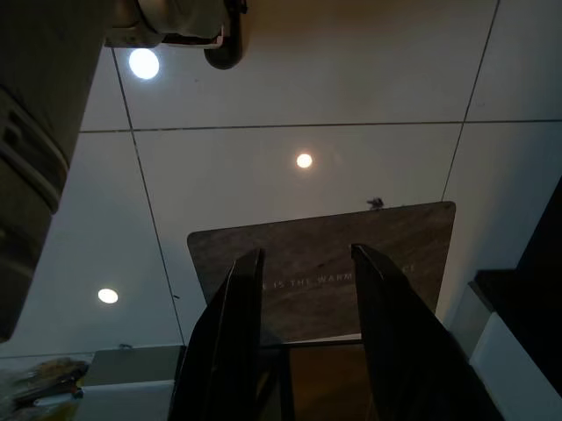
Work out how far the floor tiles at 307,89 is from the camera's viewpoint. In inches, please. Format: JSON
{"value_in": 23.2}

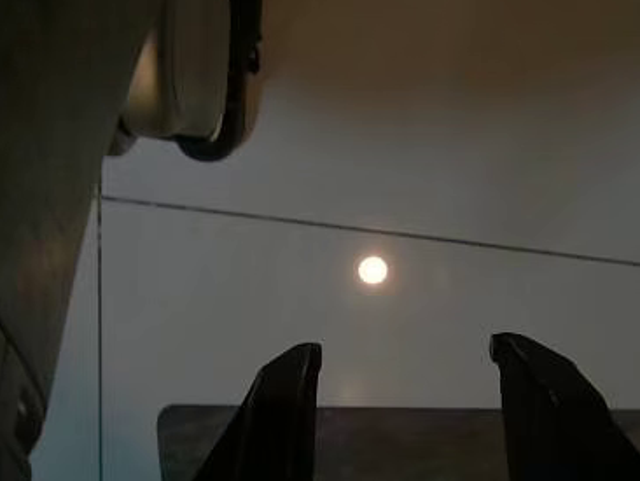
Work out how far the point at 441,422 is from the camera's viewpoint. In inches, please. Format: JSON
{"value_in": 29.4}

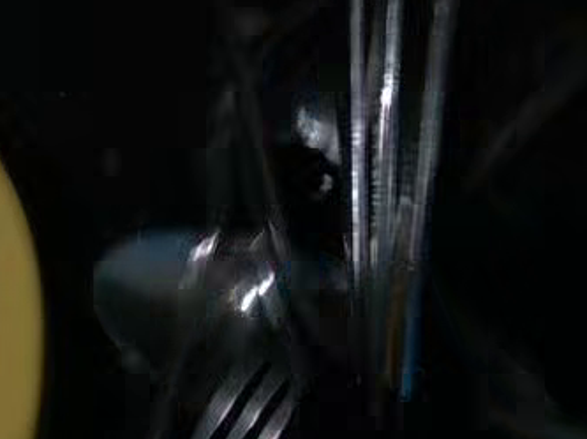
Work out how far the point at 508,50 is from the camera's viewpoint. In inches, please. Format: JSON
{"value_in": 5.9}

